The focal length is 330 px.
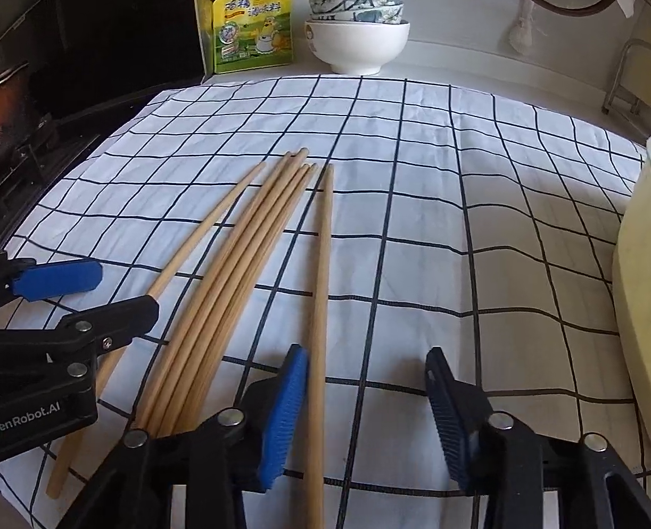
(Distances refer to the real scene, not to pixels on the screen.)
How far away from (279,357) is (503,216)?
0.151 m

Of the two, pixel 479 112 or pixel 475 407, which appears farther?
pixel 479 112

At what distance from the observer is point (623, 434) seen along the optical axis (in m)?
0.085

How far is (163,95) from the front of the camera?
35.1 cm

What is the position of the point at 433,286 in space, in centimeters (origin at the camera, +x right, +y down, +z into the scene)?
(5.0, 1.0, 14.7)

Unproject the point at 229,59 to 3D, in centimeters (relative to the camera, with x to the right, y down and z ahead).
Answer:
(-16.0, -32.2, 42.9)

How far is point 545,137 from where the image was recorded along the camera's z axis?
0.258m

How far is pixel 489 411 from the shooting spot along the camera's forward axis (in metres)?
0.073

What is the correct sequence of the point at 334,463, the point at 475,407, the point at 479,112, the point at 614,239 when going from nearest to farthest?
the point at 475,407, the point at 334,463, the point at 614,239, the point at 479,112

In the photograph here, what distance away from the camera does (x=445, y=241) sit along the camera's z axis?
16.6 centimetres

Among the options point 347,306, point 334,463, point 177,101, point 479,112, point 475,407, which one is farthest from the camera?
point 177,101

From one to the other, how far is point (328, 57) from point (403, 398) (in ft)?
1.292

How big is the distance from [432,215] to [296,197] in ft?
0.266

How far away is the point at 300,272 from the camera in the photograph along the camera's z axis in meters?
0.160

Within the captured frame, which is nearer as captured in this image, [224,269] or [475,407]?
[475,407]

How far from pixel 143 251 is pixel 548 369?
22.3 centimetres

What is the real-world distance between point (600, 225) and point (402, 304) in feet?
0.576

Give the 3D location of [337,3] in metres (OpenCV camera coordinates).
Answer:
(0.002, -0.299, 0.287)

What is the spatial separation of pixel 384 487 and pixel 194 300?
11.5 centimetres

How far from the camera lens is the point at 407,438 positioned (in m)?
0.104

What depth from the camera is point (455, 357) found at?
123 mm

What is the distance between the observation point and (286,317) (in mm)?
143

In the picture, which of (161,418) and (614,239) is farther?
(614,239)
